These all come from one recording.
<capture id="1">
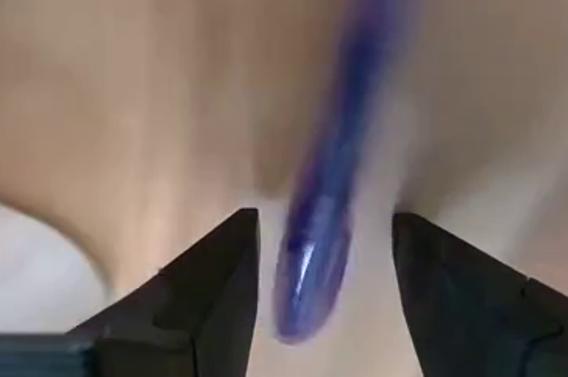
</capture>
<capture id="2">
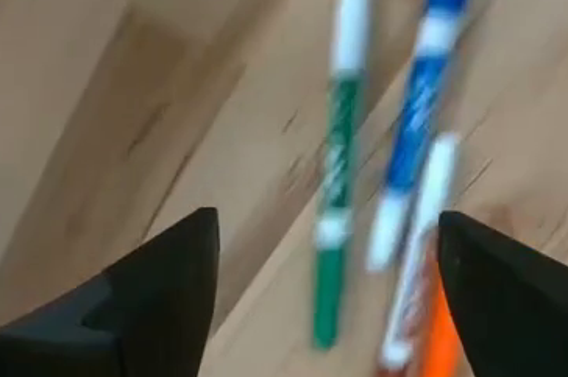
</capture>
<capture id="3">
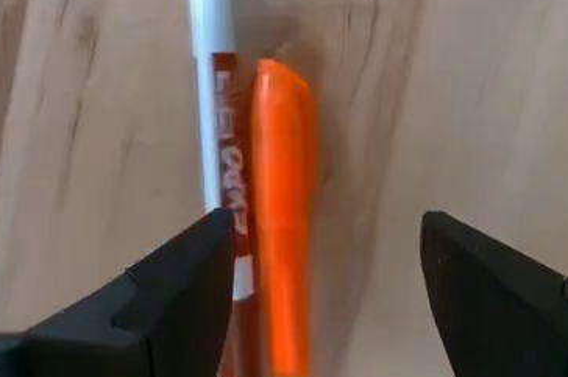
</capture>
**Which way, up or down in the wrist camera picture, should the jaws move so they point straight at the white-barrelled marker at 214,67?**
Up, in the camera frame.

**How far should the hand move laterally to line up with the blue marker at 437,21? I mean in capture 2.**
Looks like 1.3 inches to the right.

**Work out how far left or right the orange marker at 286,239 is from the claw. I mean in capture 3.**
Approximately 0.5 inches to the left.

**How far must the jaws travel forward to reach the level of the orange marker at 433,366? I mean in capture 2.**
Around 2.3 inches forward.

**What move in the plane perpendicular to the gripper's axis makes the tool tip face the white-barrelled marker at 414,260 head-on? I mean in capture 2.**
1.3 inches to the right and 1.7 inches down in the end effector's frame.

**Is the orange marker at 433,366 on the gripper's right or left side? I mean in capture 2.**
right

